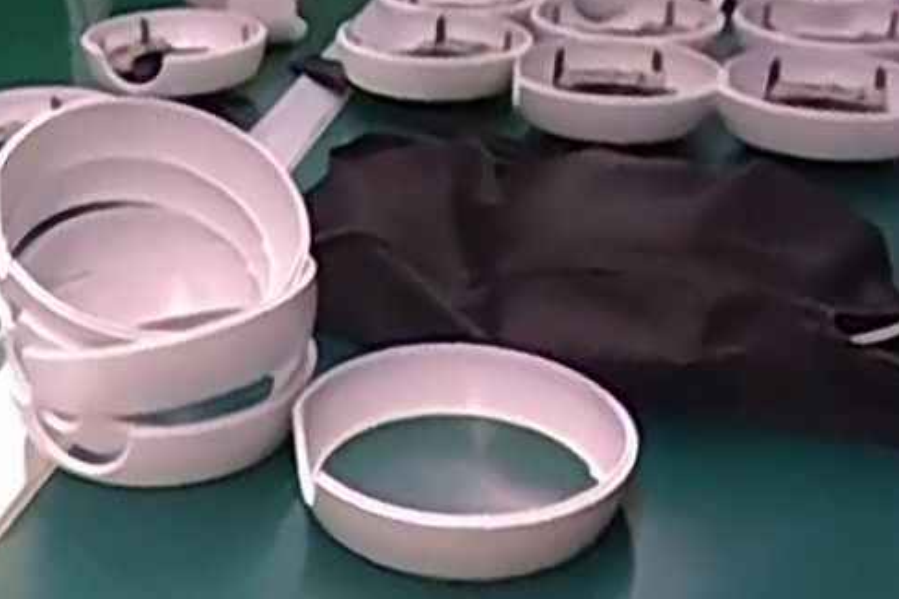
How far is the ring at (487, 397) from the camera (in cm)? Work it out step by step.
Opposite edges: (295, 461), (637, 461)
Real size ≈ 12.0 cm
Size in pixels = 637 - 295 = 342 px
Focal length ≈ 1450 px
Distance = focal length · real size / size in pixels = 1450 · 12.0 / 342 = 50.9 cm
